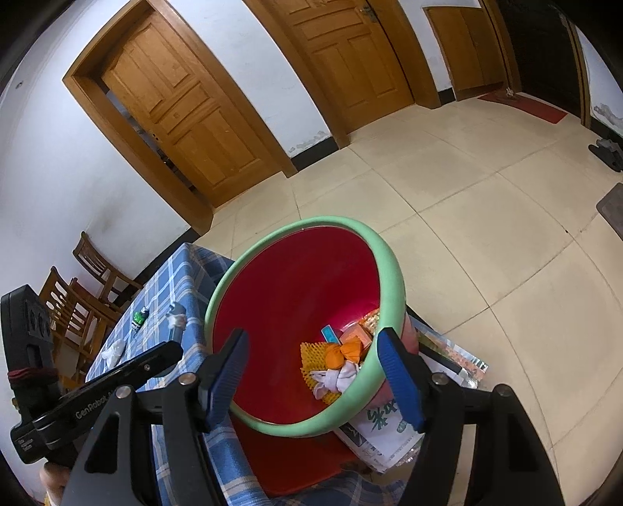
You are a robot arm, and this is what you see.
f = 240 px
Q: Depth of point <459, 281> from the viewer?
[A] 0.186 m
[B] 0.667 m
[C] 0.098 m
[D] 0.352 m
A: B
Q: Range to point <487, 339>?
[A] 0.521 m
[B] 1.791 m
[C] 0.281 m
[D] 0.966 m
A: A
Q: Need depth of point <415, 386> from the camera.
[A] 0.072 m
[B] 0.232 m
[C] 0.040 m
[D] 0.129 m
A: A
Q: Depth to point <266, 137>, please.
[A] 1.456 m
[B] 0.803 m
A: A
Q: Give me the direct distance from point <410, 411> to point <241, 105>.
[A] 1.718 m
[B] 0.990 m
A: A
Q: How far is point <241, 105> from me, looking through this camera?
[A] 1.254 m
[B] 0.647 m
A: A
Q: depth from camera for point <410, 411>
[A] 0.027 m
[B] 0.070 m
[C] 0.043 m
[D] 0.017 m
A: B
